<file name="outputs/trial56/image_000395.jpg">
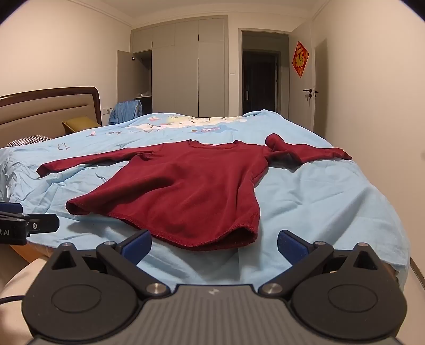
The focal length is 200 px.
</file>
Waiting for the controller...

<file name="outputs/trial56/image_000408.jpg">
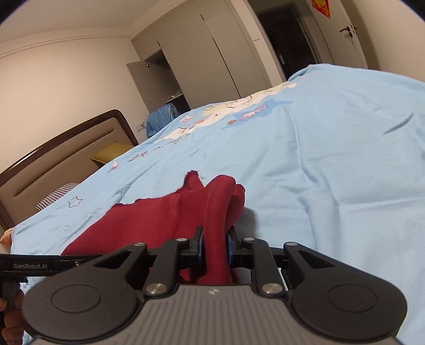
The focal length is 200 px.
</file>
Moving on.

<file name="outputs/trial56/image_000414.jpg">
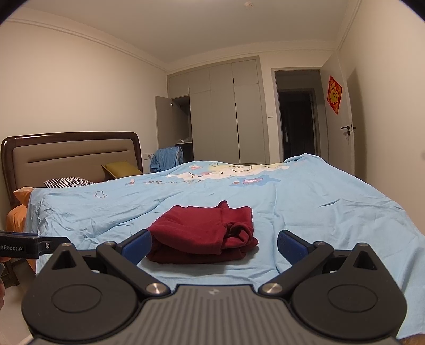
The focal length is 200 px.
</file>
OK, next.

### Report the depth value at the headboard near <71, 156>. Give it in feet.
About 5.2 ft.

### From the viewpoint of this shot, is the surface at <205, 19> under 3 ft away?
No.

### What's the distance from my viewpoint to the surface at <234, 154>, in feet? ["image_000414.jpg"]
About 10.6 ft.

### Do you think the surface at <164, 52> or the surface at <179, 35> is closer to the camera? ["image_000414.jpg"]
The surface at <179, 35>.

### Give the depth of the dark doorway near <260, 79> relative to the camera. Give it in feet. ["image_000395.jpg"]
About 13.4 ft.

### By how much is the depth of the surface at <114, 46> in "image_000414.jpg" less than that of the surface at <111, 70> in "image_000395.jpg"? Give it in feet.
1.3 ft.

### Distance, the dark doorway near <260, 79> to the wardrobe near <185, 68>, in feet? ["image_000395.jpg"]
About 6.7 ft.

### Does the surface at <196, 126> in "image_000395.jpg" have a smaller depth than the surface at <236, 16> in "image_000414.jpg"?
Yes.

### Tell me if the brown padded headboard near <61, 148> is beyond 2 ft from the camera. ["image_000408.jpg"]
Yes.

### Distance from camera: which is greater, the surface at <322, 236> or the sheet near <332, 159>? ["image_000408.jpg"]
The sheet near <332, 159>.

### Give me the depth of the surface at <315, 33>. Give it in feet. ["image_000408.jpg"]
About 8.4 ft.

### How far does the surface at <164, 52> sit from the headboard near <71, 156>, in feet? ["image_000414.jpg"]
About 8.1 ft.

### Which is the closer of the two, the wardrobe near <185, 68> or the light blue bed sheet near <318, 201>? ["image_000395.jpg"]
The light blue bed sheet.

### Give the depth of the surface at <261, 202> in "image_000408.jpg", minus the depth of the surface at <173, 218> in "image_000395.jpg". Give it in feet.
-0.3 ft.

